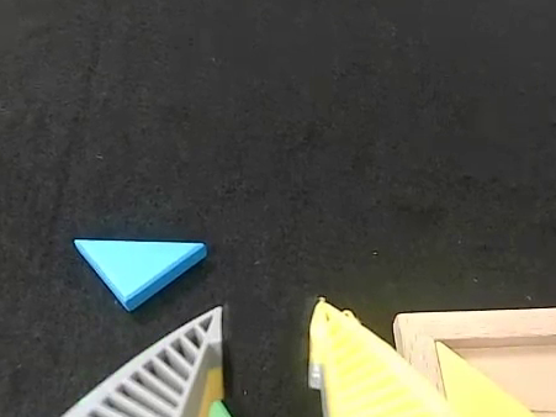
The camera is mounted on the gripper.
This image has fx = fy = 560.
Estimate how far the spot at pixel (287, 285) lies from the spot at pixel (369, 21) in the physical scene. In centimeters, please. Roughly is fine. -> 13cm
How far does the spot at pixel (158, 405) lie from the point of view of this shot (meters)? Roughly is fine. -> 0.09m
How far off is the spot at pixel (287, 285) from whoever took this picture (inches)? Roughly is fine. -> 7in
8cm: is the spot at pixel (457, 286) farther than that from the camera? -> Yes
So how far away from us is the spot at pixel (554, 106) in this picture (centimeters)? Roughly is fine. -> 21cm
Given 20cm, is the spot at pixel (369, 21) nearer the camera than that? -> No
